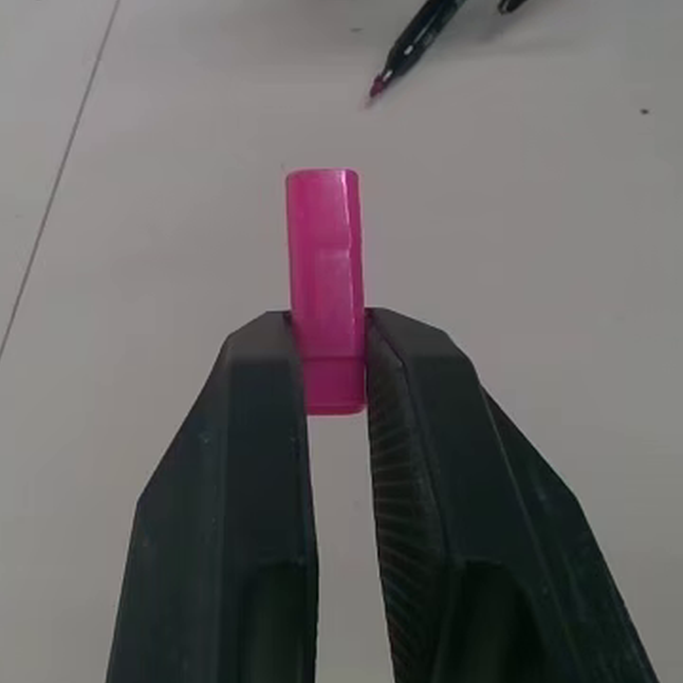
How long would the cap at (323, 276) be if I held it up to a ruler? 3.2 centimetres.
